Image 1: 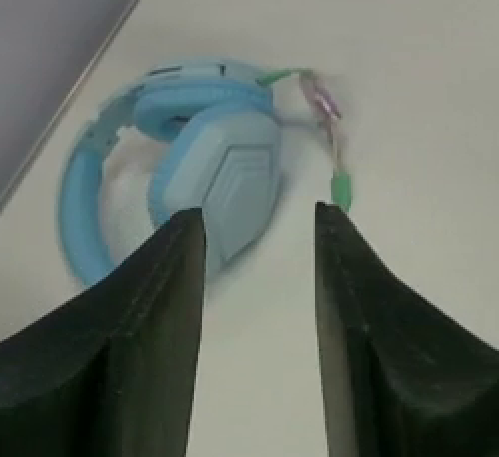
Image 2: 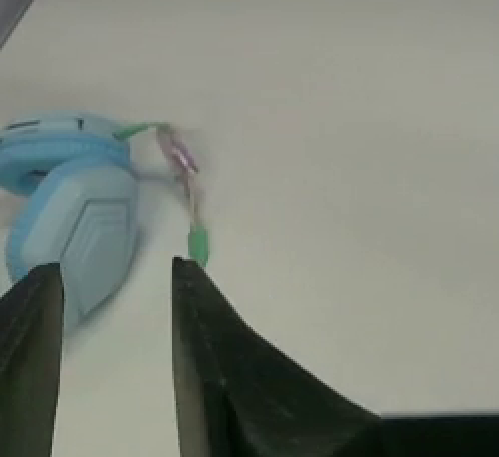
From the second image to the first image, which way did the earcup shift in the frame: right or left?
right
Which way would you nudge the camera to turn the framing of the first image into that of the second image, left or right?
right
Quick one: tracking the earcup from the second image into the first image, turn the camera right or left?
right
